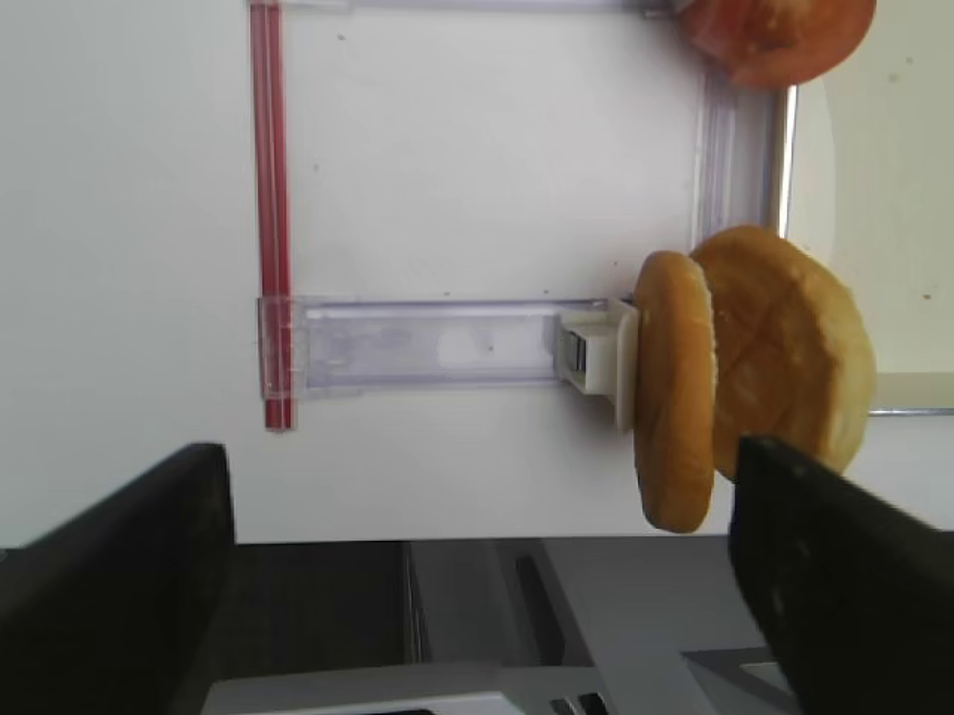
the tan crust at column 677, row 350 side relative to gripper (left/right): right
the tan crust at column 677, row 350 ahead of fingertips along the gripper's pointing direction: 8.1 centimetres
